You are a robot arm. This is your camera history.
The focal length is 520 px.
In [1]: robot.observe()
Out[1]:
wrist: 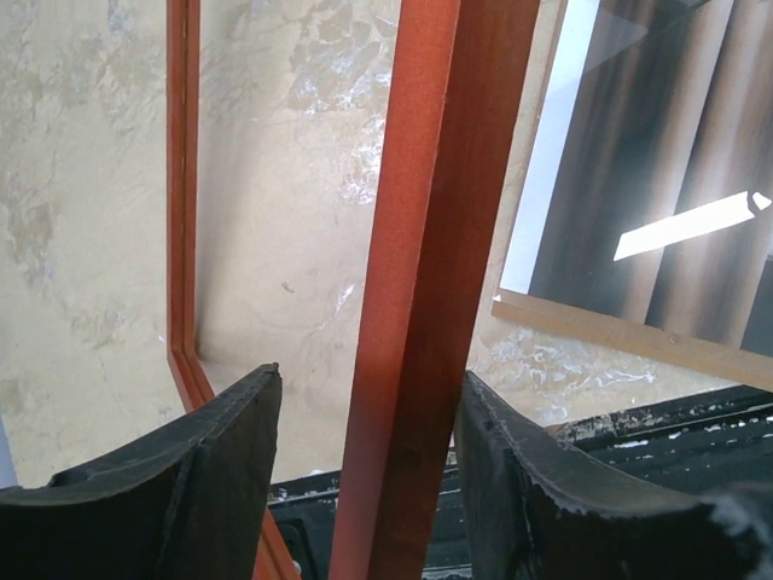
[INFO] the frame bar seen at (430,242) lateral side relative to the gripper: Right.
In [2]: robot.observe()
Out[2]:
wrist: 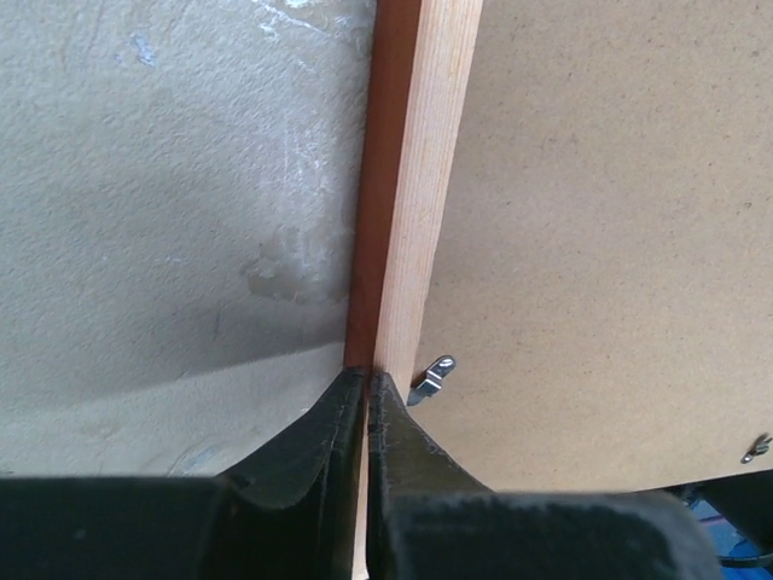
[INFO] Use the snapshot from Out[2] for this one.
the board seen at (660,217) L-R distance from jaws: Right 11.1 cm.
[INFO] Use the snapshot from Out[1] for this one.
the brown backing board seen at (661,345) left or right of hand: Right.
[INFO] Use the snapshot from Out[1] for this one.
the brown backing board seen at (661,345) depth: 27.2 cm.
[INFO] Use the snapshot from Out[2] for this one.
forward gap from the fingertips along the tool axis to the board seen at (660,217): 7.5 cm.
